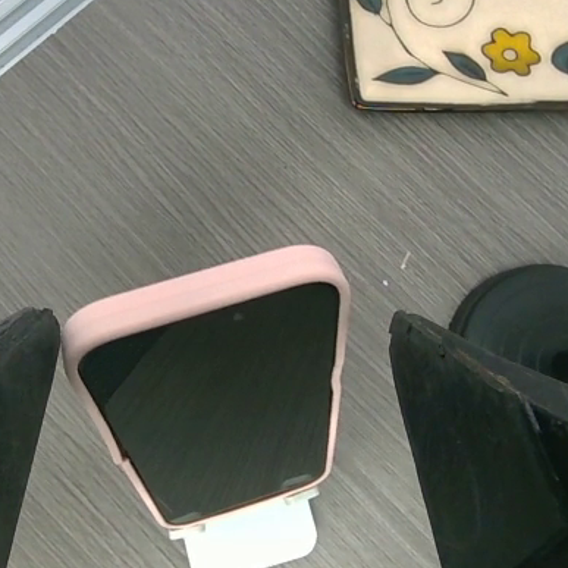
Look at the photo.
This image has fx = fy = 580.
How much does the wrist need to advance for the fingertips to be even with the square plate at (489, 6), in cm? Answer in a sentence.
The along-axis distance from the fingertips to the square plate at (489, 6) works out to 25.4 centimeters.
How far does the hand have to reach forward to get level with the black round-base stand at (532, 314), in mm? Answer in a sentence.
Looking down the gripper's axis, the fingertips are behind the black round-base stand at (532, 314) by 89 millimeters.
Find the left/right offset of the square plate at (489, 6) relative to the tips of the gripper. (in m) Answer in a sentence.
The TCP must translate sideways to align with the square plate at (489, 6), by 0.159 meters right.
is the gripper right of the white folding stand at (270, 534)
No.
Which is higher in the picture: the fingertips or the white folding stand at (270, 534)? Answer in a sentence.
In the picture, the fingertips appear higher than the white folding stand at (270, 534).
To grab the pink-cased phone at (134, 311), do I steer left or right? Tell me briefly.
The pink-cased phone at (134, 311) lies to the gripper's left.
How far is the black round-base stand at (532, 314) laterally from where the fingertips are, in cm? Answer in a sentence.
To line the gripper up with the black round-base stand at (532, 314), it needs to move 16.2 centimeters right.
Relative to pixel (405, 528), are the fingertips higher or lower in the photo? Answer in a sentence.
In the photo, the fingertips appear higher than pixel (405, 528).
